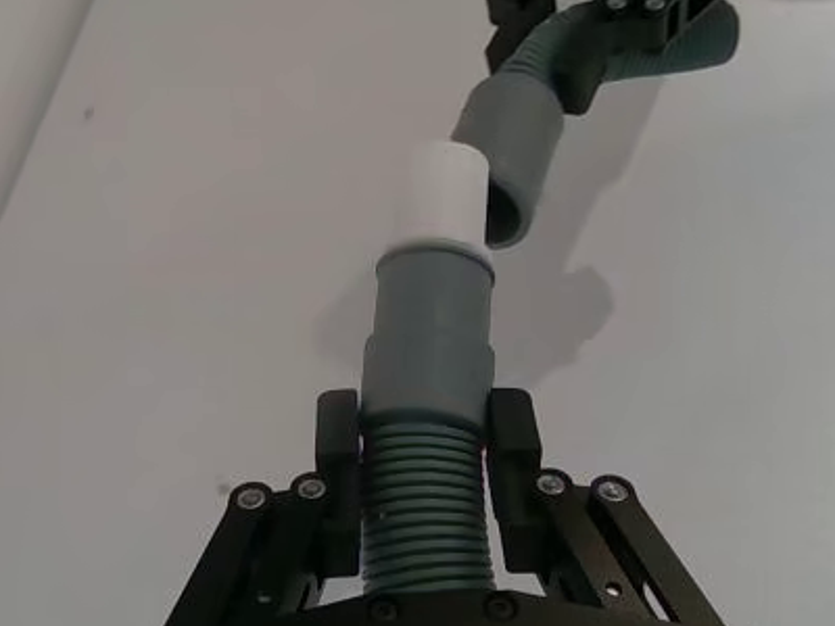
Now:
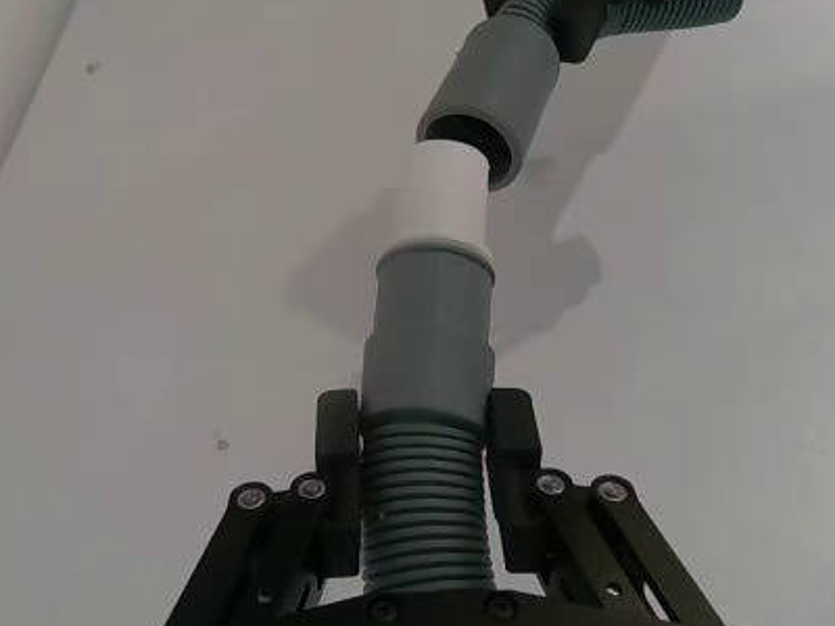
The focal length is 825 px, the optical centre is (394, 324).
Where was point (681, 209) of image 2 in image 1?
[687, 240]
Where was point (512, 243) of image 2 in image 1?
[524, 277]
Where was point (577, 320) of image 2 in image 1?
[589, 351]
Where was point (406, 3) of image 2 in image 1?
[414, 41]
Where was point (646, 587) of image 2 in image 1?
on the gripper
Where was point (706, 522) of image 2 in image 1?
[719, 547]
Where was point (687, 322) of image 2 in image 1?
[696, 351]
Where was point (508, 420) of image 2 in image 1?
on the gripper
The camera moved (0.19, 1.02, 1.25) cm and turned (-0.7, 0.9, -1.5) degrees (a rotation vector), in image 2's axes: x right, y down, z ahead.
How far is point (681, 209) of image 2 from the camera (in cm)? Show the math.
Match in image 1: (687, 240)
Lens distortion: small
Without the rotation = (687, 240) rotated by (0.7, -0.9, 1.5) degrees = (675, 238)
Parallax in y = 238 - 209 = 29 px
Pixels from centre = 238 - 324 = -86 px
Depth = (focal length * move down - pixels from centre * move ahead) / parallax = (825 * 1.02 - (-86) * 1.25) / 29 = (841.5 - (-107.5)) / 29 = 949 / 29 = 32.7 cm
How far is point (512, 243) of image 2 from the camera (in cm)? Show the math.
Match in image 1: (524, 277)
Lens distortion: small
Without the rotation = (524, 277) rotated by (0.7, -0.9, 1.5) degrees = (512, 270)
Parallax in y = 270 - 243 = 27 px
Pixels from centre = 270 - 324 = -54 px
Depth = (focal length * move down - pixels from centre * move ahead) / parallax = (825 * 1.02 - (-54) * 1.25) / 27 = (841.5 - (-67.5)) / 27 = 909 / 27 = 33.7 cm
